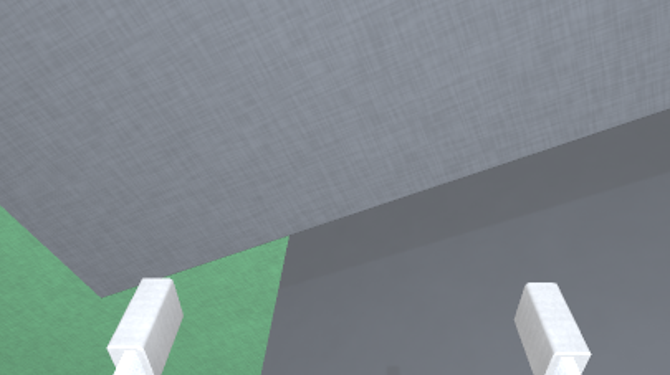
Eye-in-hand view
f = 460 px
depth from camera for the surface at (505, 0)
(in cm) Reply in plain English.
Approximately 29 cm.

In this wrist-cam shot, is the surface at (95, 0) on the left or the right side of the fingers? Reply in plain English.
Hmm, left.

How far in the gripper's pointing direction does the surface at (95, 0) lie beyond the fingertips? (in cm) Reply in plain English.
22 cm ahead.

Relative to my fingertips, how far to the side is the surface at (505, 0)? (in cm) Reply in plain English.
Roughly 10 cm right for the surface at (505, 0).

